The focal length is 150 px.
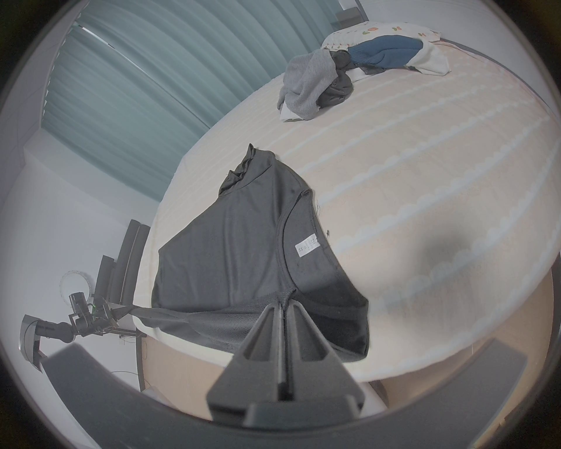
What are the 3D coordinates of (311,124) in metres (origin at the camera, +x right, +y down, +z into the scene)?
(0.074, -0.234, 0.312)

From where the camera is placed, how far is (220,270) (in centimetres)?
27.3

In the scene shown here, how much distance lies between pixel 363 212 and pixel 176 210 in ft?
2.510

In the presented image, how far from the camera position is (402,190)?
0.157 m

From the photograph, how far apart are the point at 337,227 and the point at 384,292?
0.317 feet

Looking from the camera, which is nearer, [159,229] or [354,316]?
[354,316]

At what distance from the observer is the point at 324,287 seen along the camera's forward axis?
16.4 cm

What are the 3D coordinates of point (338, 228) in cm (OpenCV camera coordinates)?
(7.6, 0.5, 19.0)

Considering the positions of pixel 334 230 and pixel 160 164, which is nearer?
pixel 334 230

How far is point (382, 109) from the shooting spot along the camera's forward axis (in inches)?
8.58

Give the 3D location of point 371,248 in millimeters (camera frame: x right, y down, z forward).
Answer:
(104, 27, 156)

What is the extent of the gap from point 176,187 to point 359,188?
1.082 meters

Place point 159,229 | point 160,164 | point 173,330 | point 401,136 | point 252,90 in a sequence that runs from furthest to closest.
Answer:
1. point 160,164
2. point 252,90
3. point 159,229
4. point 173,330
5. point 401,136

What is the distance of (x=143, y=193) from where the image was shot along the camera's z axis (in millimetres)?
1949

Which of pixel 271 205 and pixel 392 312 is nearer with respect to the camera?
pixel 392 312

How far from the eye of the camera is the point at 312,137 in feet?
0.952

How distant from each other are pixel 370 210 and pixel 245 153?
1.315 feet

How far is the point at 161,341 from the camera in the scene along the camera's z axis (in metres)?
0.332

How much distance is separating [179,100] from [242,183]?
1.586m

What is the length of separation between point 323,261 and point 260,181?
21.1cm

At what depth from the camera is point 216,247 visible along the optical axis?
0.308 metres

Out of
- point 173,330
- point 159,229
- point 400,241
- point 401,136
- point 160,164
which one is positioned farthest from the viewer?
point 160,164

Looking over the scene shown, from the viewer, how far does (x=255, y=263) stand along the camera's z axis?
23.3 centimetres
